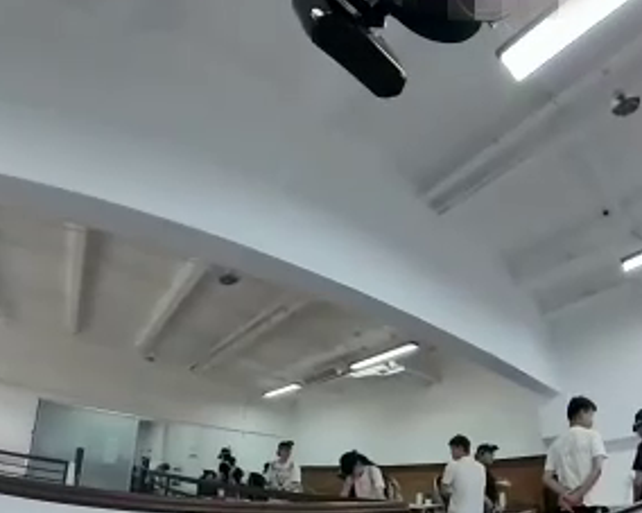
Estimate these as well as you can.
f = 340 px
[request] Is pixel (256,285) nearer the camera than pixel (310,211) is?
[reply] nope
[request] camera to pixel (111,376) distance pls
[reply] around 3.92 metres
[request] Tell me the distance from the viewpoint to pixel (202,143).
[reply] around 1.82 metres
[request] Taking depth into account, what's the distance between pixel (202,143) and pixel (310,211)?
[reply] around 0.71 metres
